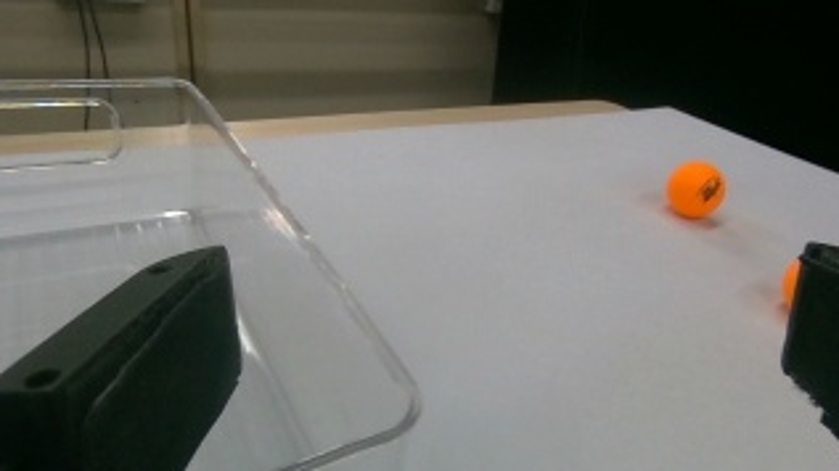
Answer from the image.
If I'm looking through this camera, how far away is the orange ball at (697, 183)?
about 40.1 centimetres
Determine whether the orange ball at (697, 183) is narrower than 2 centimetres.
no
